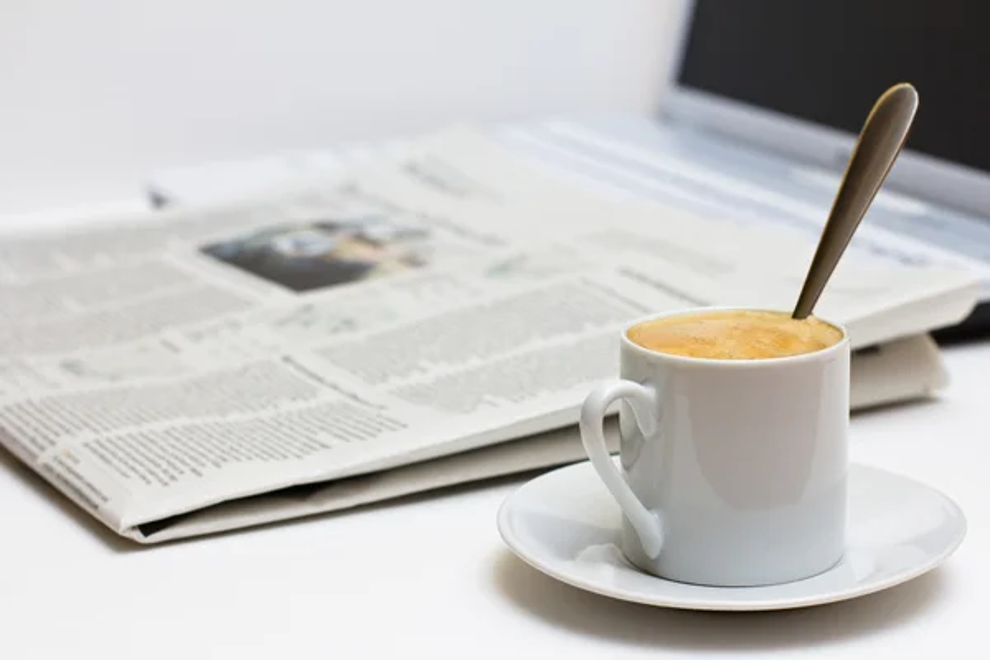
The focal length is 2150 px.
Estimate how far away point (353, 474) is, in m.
0.647
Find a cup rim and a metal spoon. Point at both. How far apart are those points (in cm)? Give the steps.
Cup rim: at (723, 360), depth: about 54.6 cm
Metal spoon: at (860, 185), depth: about 55.9 cm
Offset in the image plane: about 5.9 cm
Depth offset = 55.9 - 54.6 = 1.3 cm
Total distance = sqrt(offset in the image plane^2 + depth offset^2) = sqrt(5.9^2 + 1.3^2) = 6.0 cm
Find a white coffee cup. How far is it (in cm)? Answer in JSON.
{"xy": [726, 461], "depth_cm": 55.3}
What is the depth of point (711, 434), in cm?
55.2
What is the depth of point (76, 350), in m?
0.773
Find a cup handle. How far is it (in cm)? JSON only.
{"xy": [606, 462], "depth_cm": 55.7}
